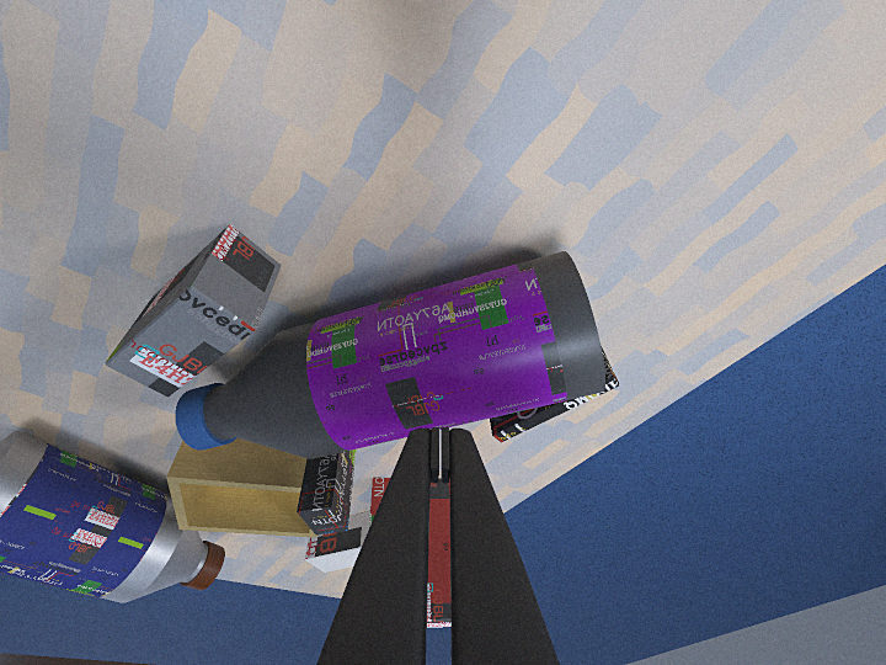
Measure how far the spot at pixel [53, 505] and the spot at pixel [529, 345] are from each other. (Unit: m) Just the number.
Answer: 0.27
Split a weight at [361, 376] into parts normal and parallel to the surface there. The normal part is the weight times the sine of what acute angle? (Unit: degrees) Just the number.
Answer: 45
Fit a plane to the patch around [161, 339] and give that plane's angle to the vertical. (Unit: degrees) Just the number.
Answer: 90
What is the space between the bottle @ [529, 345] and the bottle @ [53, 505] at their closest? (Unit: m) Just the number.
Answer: 0.10
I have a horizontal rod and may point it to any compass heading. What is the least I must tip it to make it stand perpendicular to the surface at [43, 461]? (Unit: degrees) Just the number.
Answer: 21
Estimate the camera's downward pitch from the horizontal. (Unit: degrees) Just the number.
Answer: 48
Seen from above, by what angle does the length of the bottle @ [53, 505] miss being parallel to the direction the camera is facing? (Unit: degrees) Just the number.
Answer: 30
